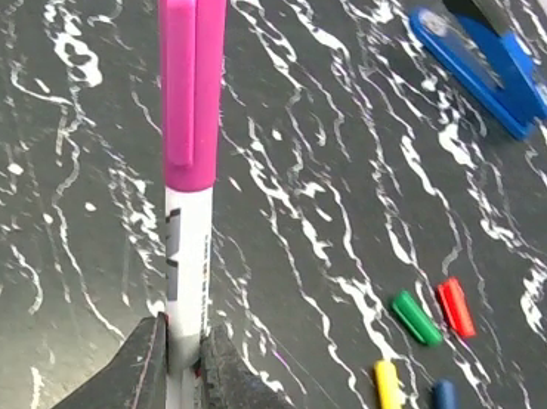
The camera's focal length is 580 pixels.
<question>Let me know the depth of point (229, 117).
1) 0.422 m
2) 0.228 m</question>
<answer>1) 0.422 m</answer>
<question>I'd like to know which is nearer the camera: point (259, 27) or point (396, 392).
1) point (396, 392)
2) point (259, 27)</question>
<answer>1) point (396, 392)</answer>
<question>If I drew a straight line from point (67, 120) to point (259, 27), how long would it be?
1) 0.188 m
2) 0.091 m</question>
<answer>1) 0.188 m</answer>
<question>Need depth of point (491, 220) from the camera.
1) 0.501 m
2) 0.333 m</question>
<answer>1) 0.501 m</answer>
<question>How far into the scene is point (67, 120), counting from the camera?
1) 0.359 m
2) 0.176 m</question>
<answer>1) 0.359 m</answer>
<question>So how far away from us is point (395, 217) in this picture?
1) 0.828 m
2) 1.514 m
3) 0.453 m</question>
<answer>3) 0.453 m</answer>
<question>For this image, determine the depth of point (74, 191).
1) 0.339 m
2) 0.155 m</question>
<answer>1) 0.339 m</answer>
